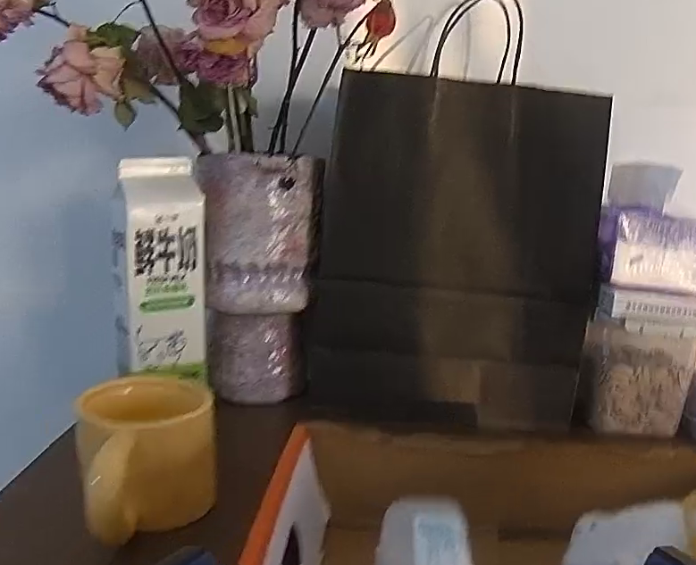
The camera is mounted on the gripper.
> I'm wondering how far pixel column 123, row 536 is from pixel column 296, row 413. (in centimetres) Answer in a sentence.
The vector from pixel column 296, row 413 to pixel column 123, row 536 has a length of 28.2 centimetres.
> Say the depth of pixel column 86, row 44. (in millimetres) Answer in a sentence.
Pixel column 86, row 44 is at a depth of 496 millimetres.
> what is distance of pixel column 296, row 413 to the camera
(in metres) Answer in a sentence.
In this image, the depth of pixel column 296, row 413 is roughly 0.634 metres.
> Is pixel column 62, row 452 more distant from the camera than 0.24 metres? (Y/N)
Y
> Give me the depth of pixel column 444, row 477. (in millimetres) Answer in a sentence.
The range from the camera to pixel column 444, row 477 is 411 millimetres.
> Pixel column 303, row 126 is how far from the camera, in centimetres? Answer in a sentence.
Measured from the camera, pixel column 303, row 126 is 67.8 centimetres away.
